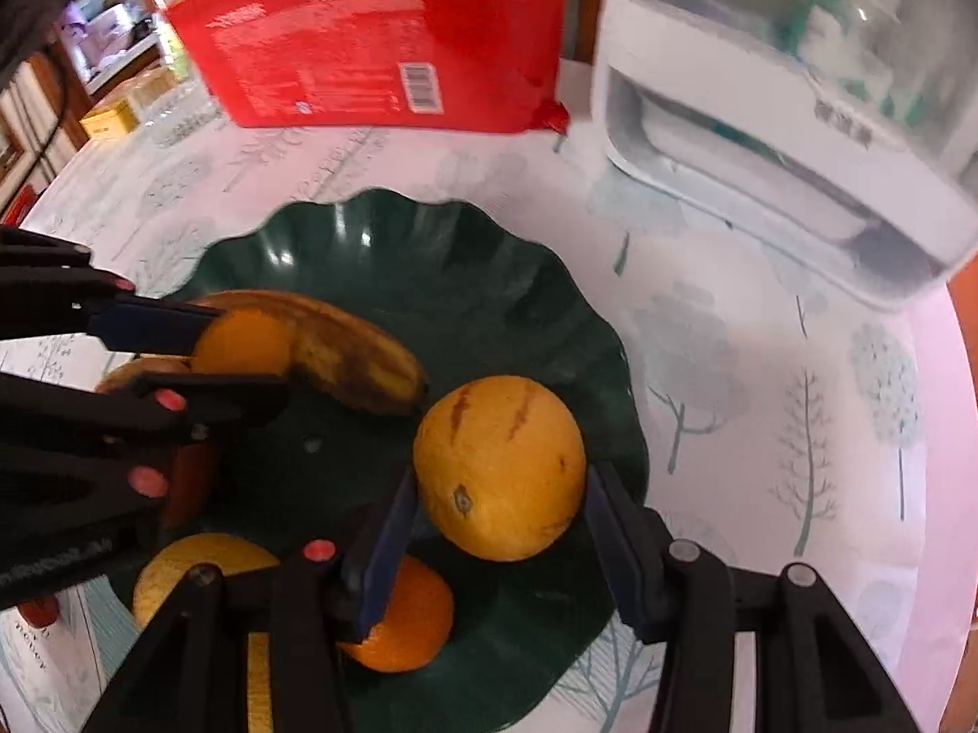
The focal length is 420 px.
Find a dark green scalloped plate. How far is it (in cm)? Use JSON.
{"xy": [481, 302], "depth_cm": 16.7}
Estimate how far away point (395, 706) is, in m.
0.10
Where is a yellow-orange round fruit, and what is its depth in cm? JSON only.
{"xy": [500, 456], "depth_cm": 9.5}
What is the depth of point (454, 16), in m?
0.16
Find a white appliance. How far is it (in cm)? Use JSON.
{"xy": [780, 87], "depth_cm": 11.6}
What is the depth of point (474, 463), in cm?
9.6
